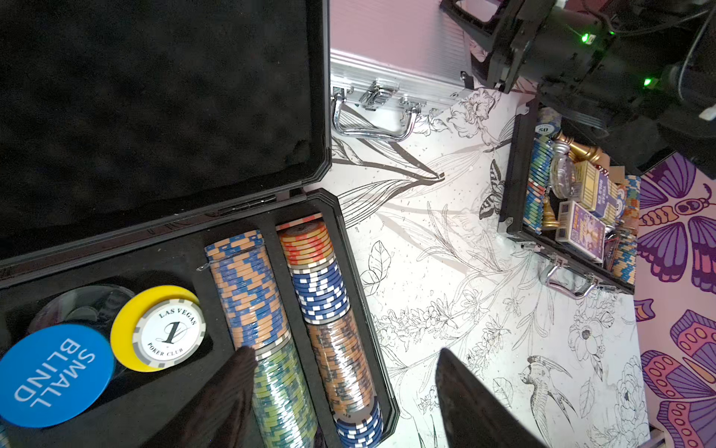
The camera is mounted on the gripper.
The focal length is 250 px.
- Lateral shift needed to align the end effector with the glossy chrome handle located at (361, 133)?
- 0.6 inches right.
- depth from camera for the glossy chrome handle located at (361, 133)
- About 11.1 inches.
